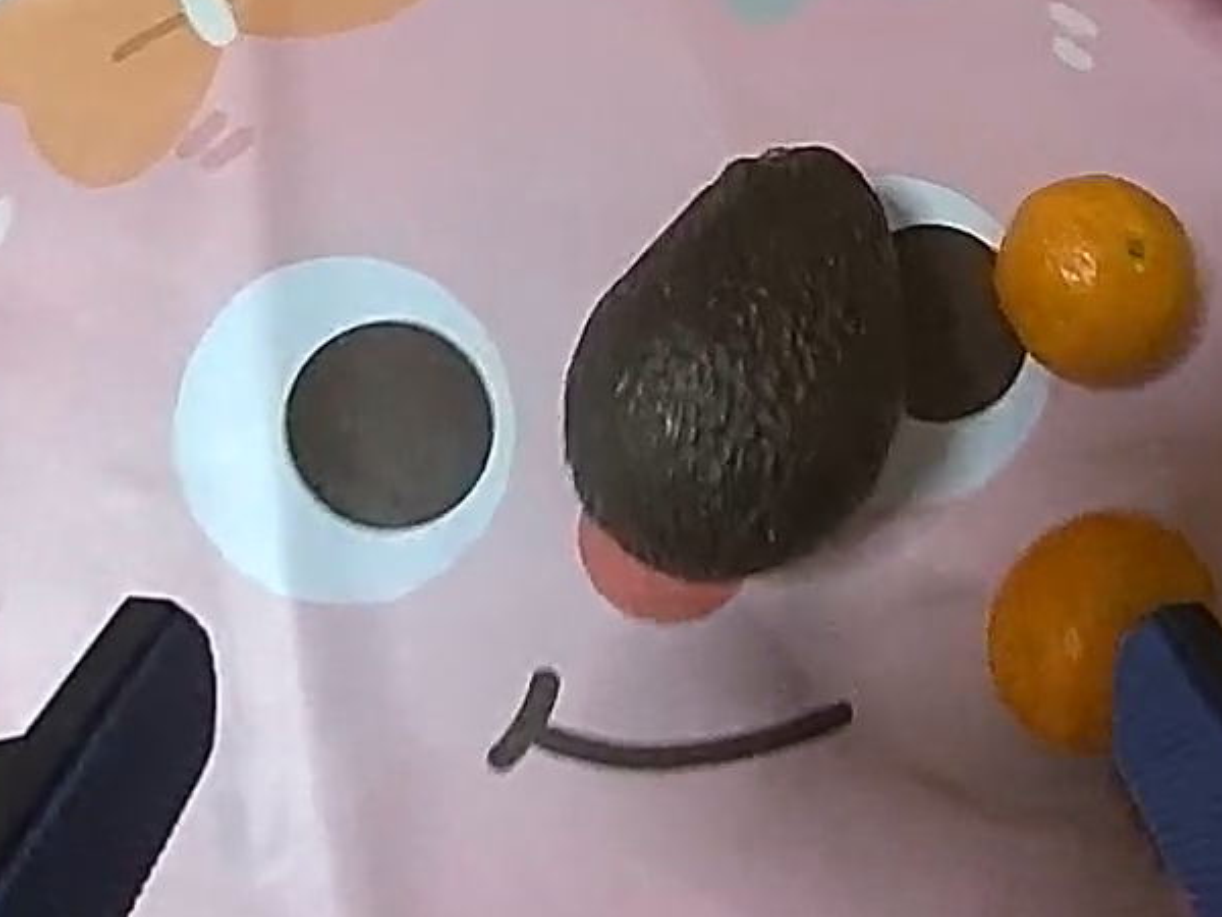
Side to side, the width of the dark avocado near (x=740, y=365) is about 72 mm.
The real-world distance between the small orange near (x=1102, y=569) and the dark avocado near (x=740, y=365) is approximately 79 mm.
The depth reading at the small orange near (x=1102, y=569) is 210 mm.
